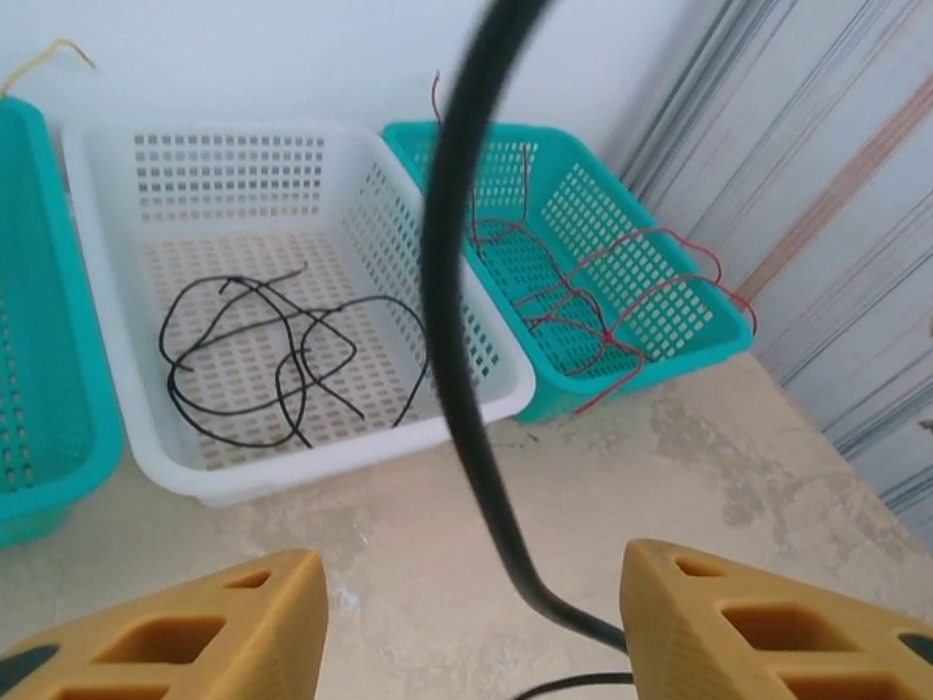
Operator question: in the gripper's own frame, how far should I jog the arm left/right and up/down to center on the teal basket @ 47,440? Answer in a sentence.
To line the gripper up with the teal basket @ 47,440 in its own frame, it should move 27.8 centimetres to the left and 15.9 centimetres down.

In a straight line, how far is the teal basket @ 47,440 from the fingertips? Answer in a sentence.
Measured from the fingertips, the teal basket @ 47,440 is 41.2 centimetres away.

